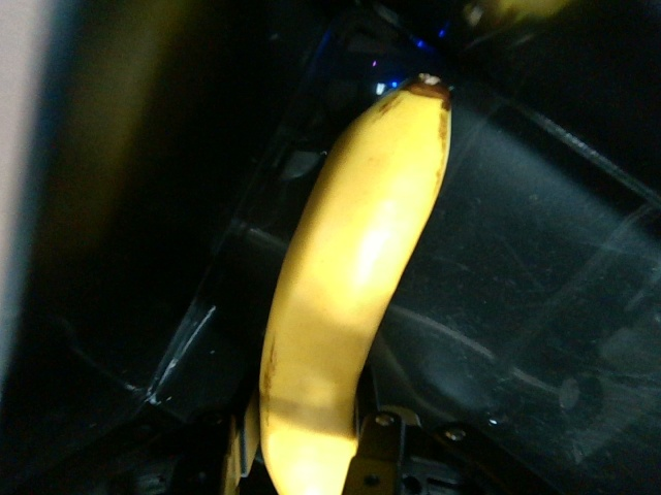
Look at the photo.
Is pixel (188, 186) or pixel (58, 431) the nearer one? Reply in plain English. Pixel (188, 186) is nearer.
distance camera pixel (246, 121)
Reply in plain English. It's about 5.6in away.
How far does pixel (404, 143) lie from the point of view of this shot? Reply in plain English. Approximately 4.2in.
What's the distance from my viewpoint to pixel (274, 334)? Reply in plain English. About 4.9in.
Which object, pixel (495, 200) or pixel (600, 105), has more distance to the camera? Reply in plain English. Pixel (495, 200), I'd say.
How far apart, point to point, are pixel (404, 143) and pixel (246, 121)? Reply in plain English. About 2.5in.
